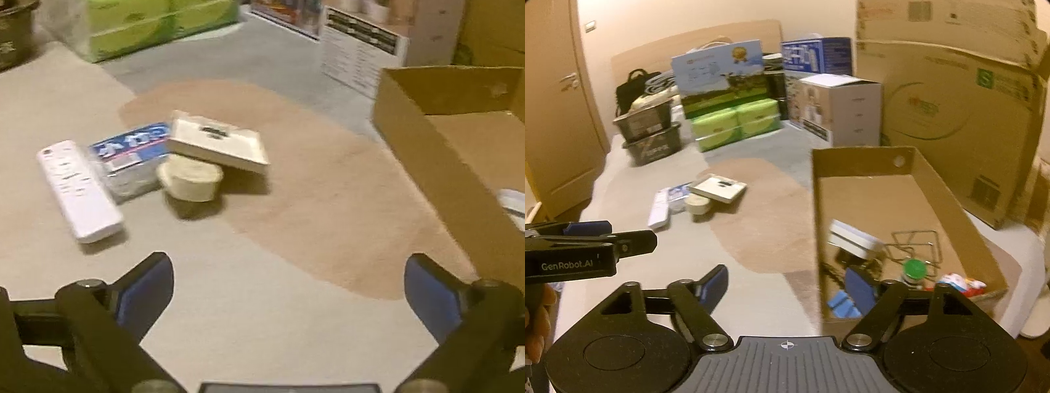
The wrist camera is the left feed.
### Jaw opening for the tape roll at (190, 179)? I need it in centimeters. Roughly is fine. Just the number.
4

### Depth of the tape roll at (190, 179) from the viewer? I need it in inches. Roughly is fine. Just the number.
14

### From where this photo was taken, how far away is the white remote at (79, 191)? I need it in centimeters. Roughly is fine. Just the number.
35

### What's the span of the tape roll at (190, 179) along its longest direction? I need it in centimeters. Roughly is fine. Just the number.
5

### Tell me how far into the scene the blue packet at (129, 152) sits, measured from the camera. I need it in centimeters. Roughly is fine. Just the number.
37

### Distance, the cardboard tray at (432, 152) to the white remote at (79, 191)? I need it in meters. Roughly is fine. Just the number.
0.30

